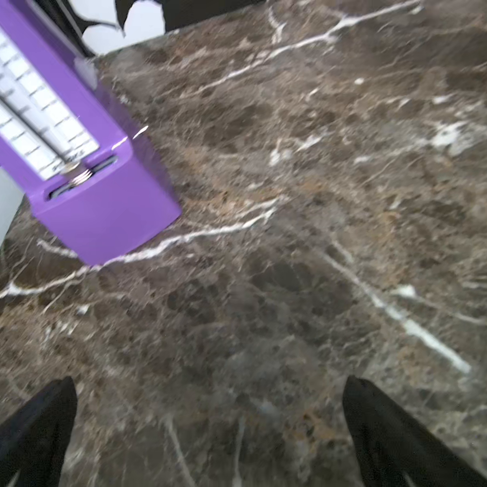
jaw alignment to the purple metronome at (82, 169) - left by 0.089 metres, then up by 0.041 metres
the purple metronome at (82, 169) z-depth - 0.190 metres
